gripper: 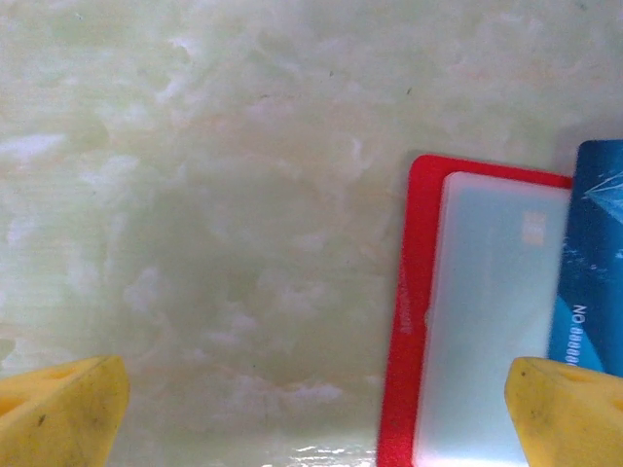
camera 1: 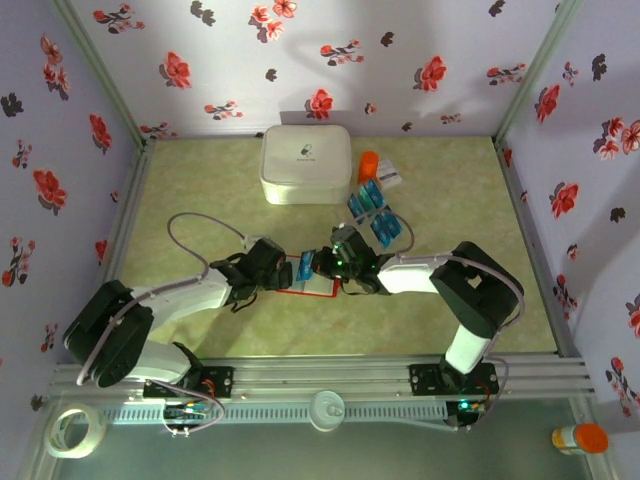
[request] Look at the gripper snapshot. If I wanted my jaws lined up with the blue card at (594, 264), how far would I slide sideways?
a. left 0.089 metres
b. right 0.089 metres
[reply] b. right 0.089 metres
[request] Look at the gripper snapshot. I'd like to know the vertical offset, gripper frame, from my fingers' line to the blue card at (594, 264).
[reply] Up 0.005 metres
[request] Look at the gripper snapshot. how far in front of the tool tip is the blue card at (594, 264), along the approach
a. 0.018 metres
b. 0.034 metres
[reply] b. 0.034 metres
